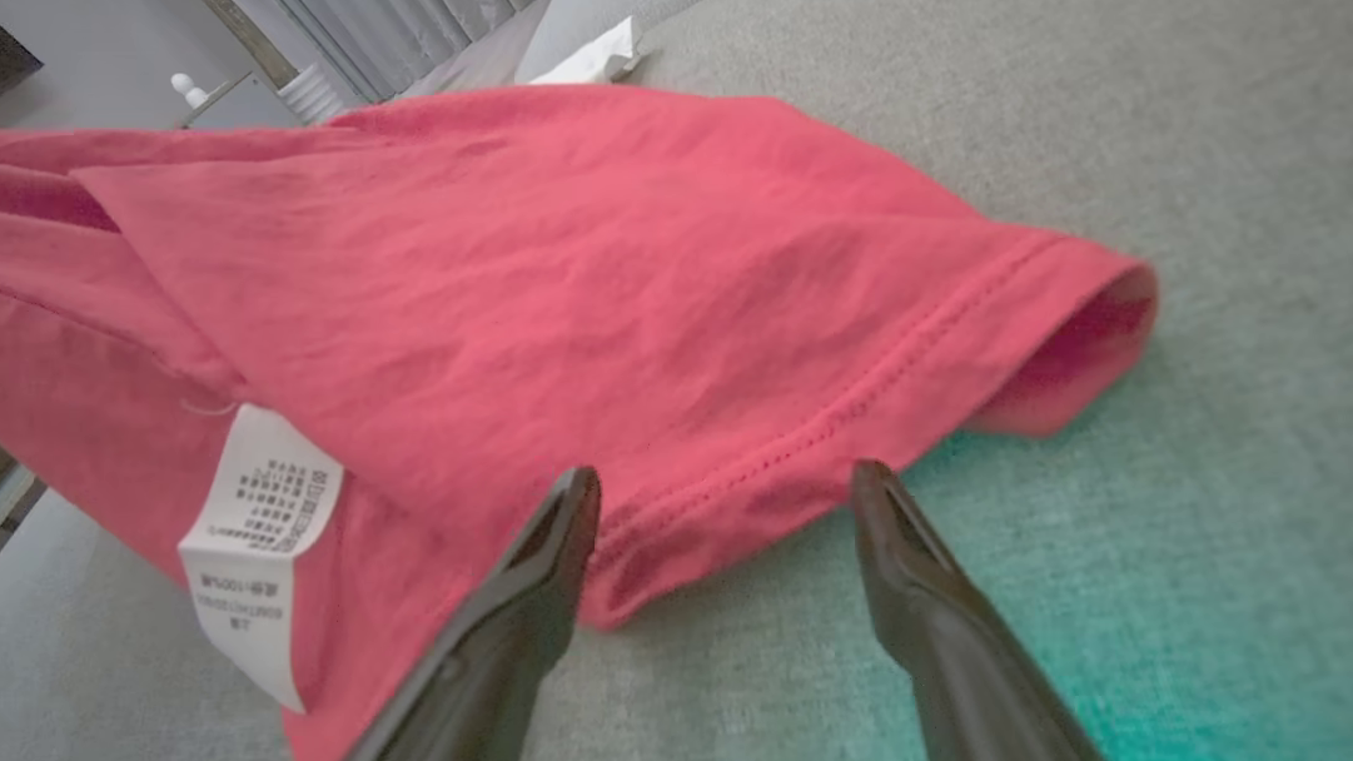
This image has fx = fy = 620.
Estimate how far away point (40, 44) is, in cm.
197.4
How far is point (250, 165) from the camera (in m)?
0.217
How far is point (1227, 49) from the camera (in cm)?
12.3
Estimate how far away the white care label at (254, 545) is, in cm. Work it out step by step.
True size ≈ 5.5 cm
Endpoints: (235, 663), (276, 414)
Size in pixels = √((276 - 235)² + (663 - 414)²) = 252 px
Distance from the camera = focal length × true size / size in pixels = 620 × 5.5 / 252 = 13.5 cm
